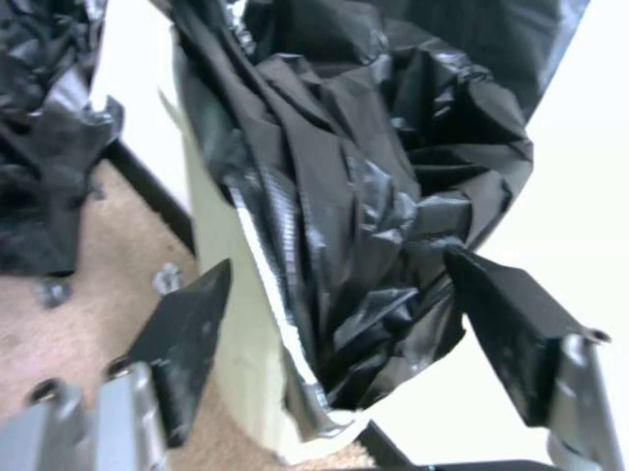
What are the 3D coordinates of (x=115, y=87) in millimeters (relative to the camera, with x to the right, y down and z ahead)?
(-428, -240, 673)

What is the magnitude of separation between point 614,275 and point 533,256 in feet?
0.286

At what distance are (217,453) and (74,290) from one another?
281 mm

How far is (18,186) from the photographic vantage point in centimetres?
46.3

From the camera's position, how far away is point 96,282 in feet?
1.640

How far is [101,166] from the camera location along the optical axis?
661mm

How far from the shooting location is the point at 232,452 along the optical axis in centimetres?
45.3

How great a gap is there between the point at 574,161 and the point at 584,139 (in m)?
0.022

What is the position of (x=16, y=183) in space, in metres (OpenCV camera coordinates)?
(-0.440, -0.059, 0.461)

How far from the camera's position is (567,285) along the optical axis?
41.5cm

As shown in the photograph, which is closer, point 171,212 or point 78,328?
point 78,328

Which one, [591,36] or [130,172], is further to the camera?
[130,172]

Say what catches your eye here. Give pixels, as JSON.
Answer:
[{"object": "round cream-white plastic bin", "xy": [246, 341]}]

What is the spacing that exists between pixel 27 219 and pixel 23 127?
194 mm

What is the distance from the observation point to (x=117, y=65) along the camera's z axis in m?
0.661

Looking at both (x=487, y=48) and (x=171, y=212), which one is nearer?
(x=487, y=48)

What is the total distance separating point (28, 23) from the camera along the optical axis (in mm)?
566

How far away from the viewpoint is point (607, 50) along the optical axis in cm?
36.3
